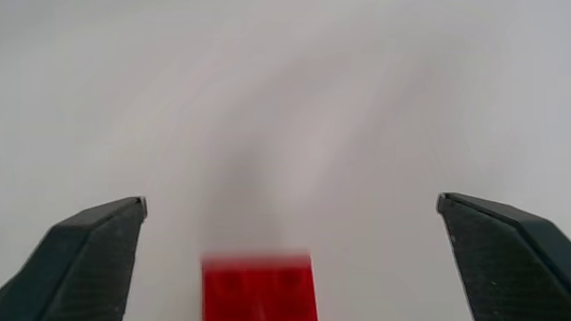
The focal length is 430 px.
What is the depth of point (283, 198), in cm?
17.6
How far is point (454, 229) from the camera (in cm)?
9.7
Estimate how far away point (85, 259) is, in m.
0.070
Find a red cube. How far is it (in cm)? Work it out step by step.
Pixel: (261, 317)
Endpoints: (203, 319), (316, 308)
Size in the image = sqrt((316 - 203)^2 + (319 - 308)^2) = 114 px
Actual size ≈ 3.1 cm
Distance from the camera = focal length * actual size / size in the image = 430 * 3.1 / 114 = 11.7 cm
